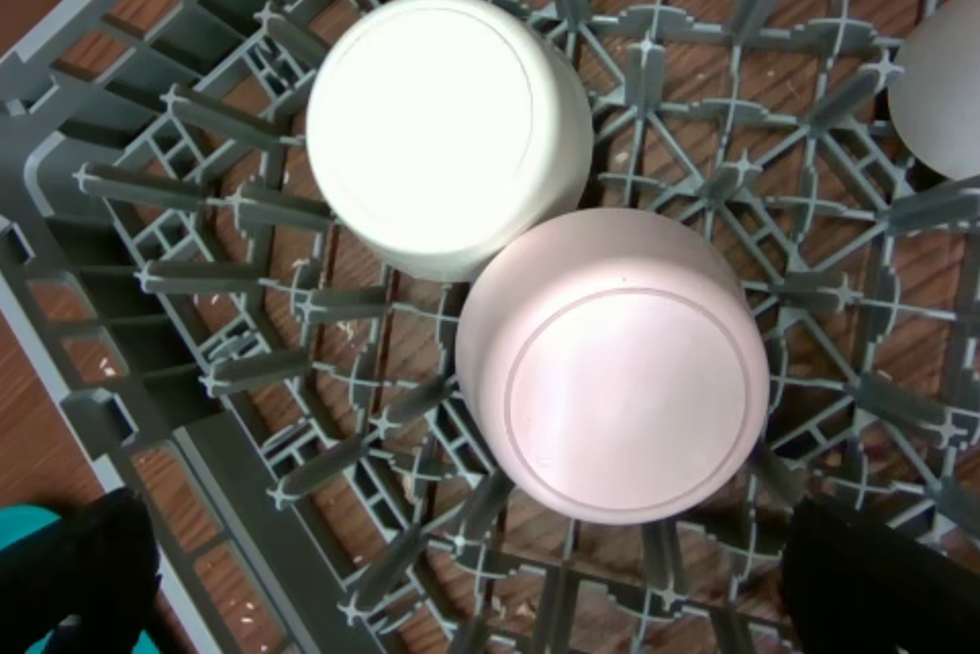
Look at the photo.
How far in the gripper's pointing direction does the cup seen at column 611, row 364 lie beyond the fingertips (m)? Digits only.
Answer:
0.115
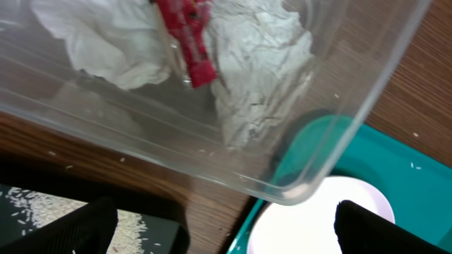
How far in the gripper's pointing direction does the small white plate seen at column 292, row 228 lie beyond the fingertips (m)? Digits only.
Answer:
0.130
